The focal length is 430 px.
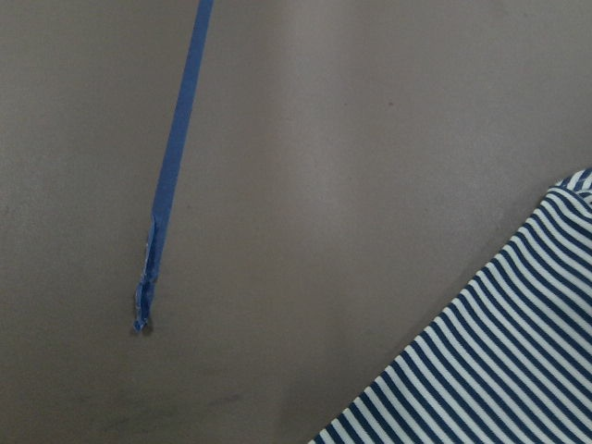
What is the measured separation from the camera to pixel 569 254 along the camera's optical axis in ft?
0.672

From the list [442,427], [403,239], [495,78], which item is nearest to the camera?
[442,427]

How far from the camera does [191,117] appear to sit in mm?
249

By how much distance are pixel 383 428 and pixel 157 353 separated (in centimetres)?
10.1

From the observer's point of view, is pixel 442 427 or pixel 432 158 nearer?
pixel 442 427

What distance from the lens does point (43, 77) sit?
0.865ft

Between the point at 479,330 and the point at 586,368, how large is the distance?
0.045m

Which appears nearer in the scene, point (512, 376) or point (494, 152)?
point (512, 376)

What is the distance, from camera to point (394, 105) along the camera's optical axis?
252mm

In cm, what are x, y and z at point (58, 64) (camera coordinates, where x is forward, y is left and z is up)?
(26.8, 14.9, 10.0)

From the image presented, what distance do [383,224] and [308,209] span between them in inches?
1.53

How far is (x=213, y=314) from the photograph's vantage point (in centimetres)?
19.8

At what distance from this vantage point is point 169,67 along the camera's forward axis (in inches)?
10.49

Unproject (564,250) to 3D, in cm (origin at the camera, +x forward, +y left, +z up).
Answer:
(20.6, -12.9, -1.2)

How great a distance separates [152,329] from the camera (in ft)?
0.640

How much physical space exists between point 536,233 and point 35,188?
258mm

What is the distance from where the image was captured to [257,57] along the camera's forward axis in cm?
27.0

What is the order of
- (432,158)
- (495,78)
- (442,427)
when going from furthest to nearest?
(495,78) → (432,158) → (442,427)

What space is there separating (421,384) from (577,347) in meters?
0.071

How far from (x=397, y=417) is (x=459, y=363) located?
0.119ft

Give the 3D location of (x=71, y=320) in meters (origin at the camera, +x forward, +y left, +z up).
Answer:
(0.197, 0.103, -0.044)

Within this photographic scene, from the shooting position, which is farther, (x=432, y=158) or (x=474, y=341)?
(x=432, y=158)

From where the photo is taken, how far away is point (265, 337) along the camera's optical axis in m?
0.193
